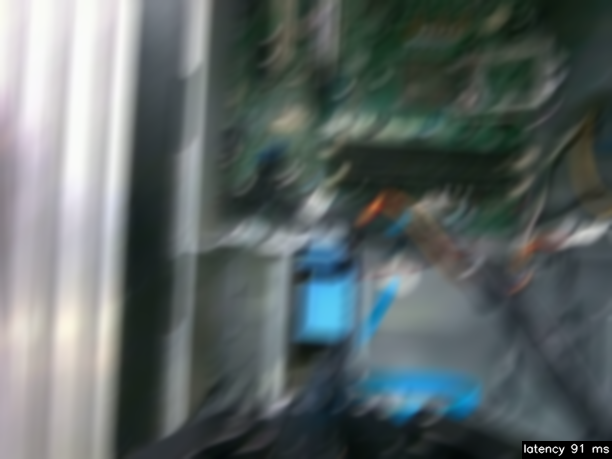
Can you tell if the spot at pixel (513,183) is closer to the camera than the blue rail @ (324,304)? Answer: no
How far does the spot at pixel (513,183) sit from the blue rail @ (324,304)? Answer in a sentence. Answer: From the blue rail @ (324,304) to the spot at pixel (513,183) it is 21cm.
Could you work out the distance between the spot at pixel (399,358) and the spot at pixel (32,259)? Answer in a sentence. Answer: The vector from the spot at pixel (399,358) to the spot at pixel (32,259) has a length of 33cm.
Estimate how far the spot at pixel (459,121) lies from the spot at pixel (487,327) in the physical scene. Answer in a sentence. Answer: The segment joining the spot at pixel (487,327) and the spot at pixel (459,121) has a length of 17cm.
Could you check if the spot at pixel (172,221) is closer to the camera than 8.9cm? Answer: no
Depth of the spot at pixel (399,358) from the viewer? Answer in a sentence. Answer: The spot at pixel (399,358) lies at roughly 32cm from the camera.
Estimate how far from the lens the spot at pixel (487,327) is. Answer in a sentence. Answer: In camera coordinates, the spot at pixel (487,327) has a depth of 32cm.
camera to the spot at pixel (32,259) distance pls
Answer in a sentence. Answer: The z-distance from the camera to the spot at pixel (32,259) is 33cm.
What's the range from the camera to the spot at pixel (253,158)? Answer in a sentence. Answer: Looking through the camera, the spot at pixel (253,158) is about 31cm away.
